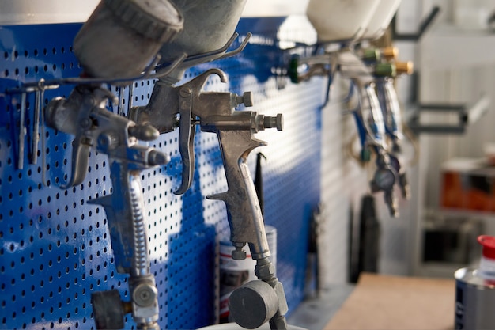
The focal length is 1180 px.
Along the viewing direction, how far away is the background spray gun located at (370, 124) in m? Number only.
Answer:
1.764
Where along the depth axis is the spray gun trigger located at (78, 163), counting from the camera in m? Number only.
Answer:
0.958
